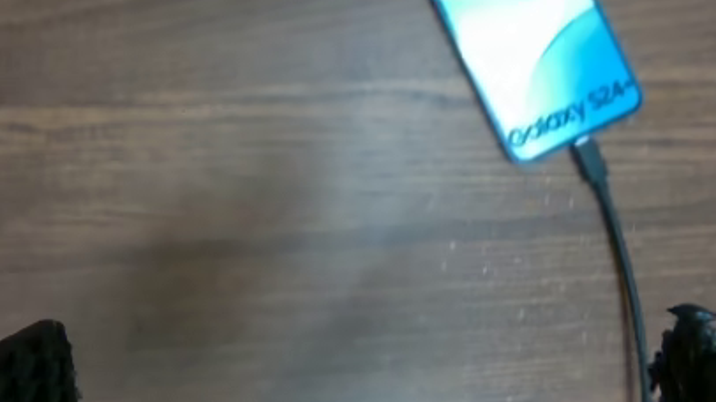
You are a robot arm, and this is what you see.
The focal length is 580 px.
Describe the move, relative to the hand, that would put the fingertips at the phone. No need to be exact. right 8 centimeters, up 1 centimeter, forward 22 centimeters
